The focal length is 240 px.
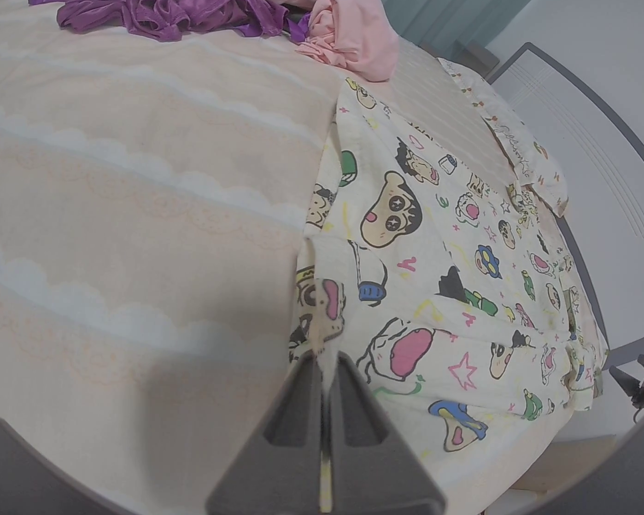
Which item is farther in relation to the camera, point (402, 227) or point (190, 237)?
point (402, 227)

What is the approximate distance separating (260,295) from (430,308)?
88 millimetres

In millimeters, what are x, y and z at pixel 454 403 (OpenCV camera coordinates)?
(77, 88, 120)

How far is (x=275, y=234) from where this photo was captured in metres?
0.129

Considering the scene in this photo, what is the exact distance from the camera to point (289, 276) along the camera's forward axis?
12.3 cm

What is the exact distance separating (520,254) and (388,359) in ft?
1.053

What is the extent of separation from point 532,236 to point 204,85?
512 millimetres

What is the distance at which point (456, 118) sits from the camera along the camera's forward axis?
0.440 metres

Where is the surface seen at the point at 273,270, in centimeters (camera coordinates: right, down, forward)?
(-2.5, 0.7, 12.0)

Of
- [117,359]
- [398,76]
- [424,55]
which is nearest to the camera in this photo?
[117,359]

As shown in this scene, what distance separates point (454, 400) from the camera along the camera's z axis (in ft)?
0.392

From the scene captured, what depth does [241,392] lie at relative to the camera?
90 millimetres

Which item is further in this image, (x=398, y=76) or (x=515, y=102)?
(x=515, y=102)

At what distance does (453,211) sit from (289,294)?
0.651ft

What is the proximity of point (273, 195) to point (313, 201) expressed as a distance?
26mm

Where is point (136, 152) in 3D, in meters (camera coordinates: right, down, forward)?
(-0.104, -0.055, 0.104)

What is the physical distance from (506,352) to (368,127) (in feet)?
0.649

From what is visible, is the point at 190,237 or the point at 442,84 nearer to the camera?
the point at 190,237

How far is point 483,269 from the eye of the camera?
8.61 inches

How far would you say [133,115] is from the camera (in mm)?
109

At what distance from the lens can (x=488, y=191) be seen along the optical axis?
30.1 cm

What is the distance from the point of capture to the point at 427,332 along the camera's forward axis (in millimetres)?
118

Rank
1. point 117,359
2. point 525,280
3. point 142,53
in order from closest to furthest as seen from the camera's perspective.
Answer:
point 117,359
point 142,53
point 525,280
